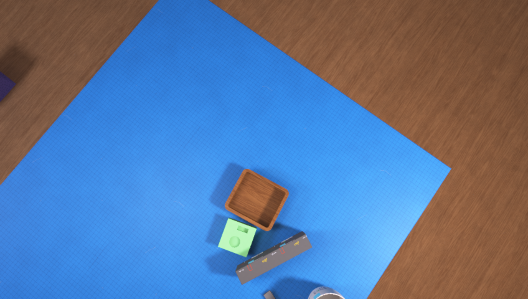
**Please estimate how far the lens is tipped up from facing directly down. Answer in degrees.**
8

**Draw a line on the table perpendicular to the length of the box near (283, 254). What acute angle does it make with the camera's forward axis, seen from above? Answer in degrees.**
27

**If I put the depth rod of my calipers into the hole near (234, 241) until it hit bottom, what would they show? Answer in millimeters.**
3

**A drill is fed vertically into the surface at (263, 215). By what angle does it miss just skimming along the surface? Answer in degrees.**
90

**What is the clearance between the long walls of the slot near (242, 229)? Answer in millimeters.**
10

